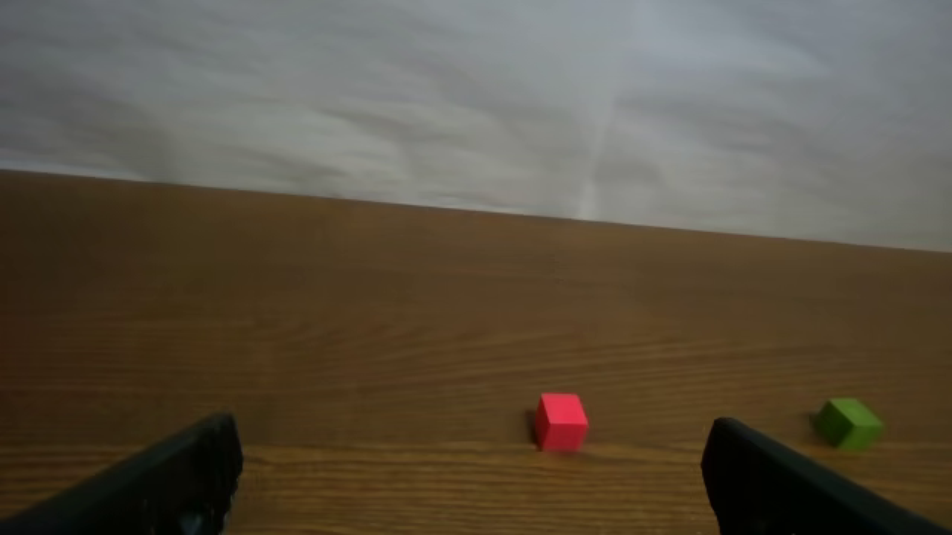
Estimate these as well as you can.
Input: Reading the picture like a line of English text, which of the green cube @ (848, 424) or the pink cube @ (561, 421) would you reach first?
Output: The pink cube.
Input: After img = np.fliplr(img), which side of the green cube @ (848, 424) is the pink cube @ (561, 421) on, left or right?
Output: Right.
